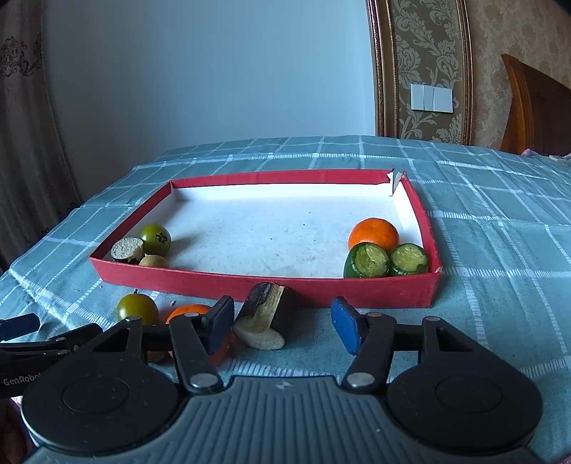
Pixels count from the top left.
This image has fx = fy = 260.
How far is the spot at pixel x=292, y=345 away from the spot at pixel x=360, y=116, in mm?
842
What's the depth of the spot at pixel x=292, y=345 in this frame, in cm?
16.7
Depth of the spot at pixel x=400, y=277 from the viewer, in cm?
16.0
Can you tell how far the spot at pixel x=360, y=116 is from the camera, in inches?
32.0
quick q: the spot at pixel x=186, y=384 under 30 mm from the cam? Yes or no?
No
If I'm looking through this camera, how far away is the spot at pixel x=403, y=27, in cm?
58.0
